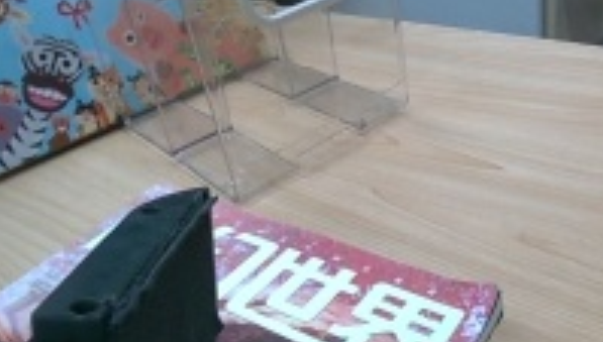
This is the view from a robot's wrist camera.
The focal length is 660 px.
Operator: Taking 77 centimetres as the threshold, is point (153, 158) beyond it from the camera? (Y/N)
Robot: N
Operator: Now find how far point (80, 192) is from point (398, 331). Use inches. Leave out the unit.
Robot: 10.9
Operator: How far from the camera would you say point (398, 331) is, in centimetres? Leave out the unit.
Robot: 22.2
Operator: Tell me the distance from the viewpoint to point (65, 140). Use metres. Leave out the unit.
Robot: 0.482
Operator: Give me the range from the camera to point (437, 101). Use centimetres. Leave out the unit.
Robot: 45.1
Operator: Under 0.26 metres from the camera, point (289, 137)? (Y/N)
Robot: N
